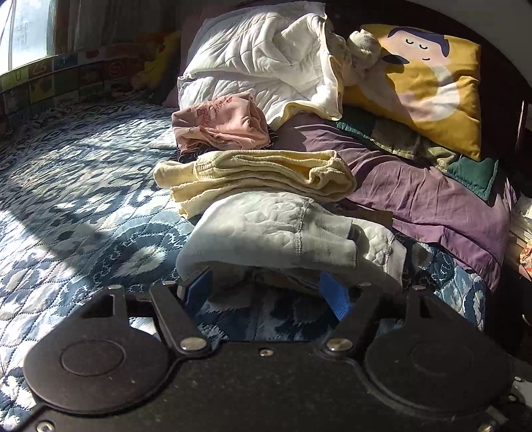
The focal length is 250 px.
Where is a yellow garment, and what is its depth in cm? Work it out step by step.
Position in the image: (256, 176)
Endpoints: (169, 189), (348, 167)
Size in pixels = √((348 - 169)² + (189 - 167)²) = 180 px
Physical size ≈ 23.8 cm
Distance from the camera = focal length × physical size / size in pixels = 250 × 23.8 / 180 = 33.1 cm
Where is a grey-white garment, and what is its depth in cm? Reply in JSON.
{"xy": [283, 229], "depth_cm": 24.2}
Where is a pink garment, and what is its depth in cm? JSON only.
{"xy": [219, 123], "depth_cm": 49.9}
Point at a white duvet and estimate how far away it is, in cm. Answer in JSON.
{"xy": [259, 60], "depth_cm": 52.9}
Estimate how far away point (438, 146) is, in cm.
44.4
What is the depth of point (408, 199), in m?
0.406
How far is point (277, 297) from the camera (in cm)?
26.6
